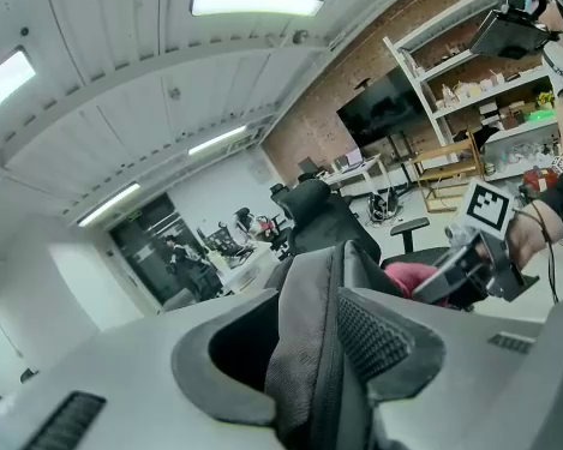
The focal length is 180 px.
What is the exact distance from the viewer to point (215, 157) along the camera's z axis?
464.7 cm

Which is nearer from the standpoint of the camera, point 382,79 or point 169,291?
point 382,79

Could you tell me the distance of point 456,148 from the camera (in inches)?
47.51

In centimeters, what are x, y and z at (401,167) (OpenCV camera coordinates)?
(201.8, -94.8, 256.0)

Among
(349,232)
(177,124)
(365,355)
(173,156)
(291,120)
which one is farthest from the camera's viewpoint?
(291,120)

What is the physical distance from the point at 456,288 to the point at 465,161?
7.018 ft

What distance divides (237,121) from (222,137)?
660 mm

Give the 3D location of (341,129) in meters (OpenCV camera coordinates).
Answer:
(1.115, -1.827, 3.029)

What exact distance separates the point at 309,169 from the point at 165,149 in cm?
293.2

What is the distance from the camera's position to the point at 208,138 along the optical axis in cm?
334.6

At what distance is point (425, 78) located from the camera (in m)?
1.155

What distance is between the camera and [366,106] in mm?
2065

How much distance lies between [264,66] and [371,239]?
9.679ft

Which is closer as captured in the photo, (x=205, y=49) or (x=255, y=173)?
(x=205, y=49)

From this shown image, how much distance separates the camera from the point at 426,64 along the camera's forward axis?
52.27 inches

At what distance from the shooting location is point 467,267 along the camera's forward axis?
0.161 m

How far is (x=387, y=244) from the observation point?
1963 mm

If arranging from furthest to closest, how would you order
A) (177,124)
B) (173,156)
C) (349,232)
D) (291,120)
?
(291,120) → (173,156) → (177,124) → (349,232)

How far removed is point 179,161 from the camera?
380.7 cm

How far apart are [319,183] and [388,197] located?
5.561 feet

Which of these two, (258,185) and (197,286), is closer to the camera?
(197,286)

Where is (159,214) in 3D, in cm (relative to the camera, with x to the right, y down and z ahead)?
(-325.9, -21.6, 448.8)

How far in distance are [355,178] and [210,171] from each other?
3787mm
